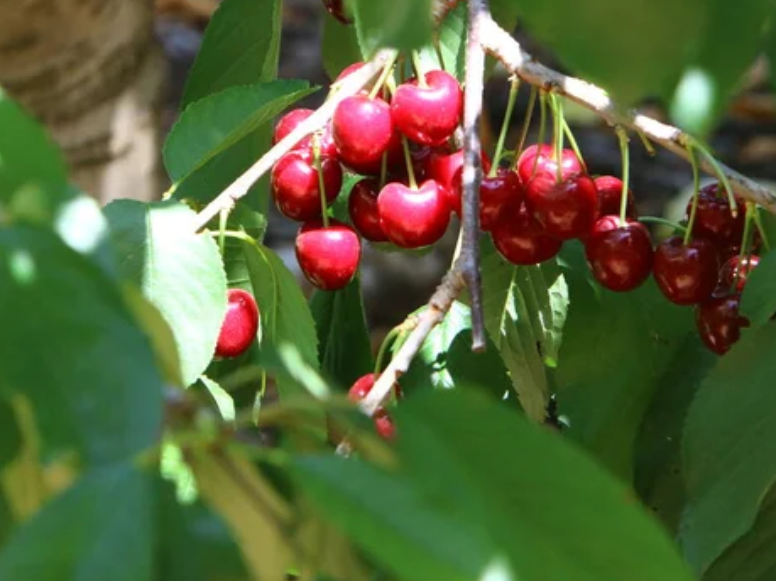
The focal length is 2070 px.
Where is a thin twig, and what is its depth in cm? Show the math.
Pixel: (295, 137)
Opposite edges: (195, 227), (394, 51)
Apparent span = sqrt((394 - 195)^2 + (227 - 51)^2) = 266 px
Actual span: about 8.1 cm
Depth = focal length * actual span / apparent span = 2070 * 8.1 / 266 = 63.0 cm
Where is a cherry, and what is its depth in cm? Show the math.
Pixel: (364, 132)
Opposite edges: (359, 93), (371, 173)
Apparent span = sqrt((371 - 359)^2 + (173 - 93)^2) = 81 px
Actual span: about 2.4 cm
Depth = focal length * actual span / apparent span = 2070 * 2.4 / 81 = 61.3 cm
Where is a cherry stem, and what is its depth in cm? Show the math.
Pixel: (504, 124)
Opposite edges: (491, 176), (516, 78)
Apparent span = sqrt((516 - 491)^2 + (176 - 78)^2) = 101 px
Actual span: about 3.0 cm
Depth = focal length * actual span / apparent span = 2070 * 3.0 / 101 = 61.5 cm
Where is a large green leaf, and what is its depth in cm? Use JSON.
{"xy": [748, 433], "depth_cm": 54.6}
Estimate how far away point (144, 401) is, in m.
0.395
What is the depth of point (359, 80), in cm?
63.7
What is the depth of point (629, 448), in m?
0.650
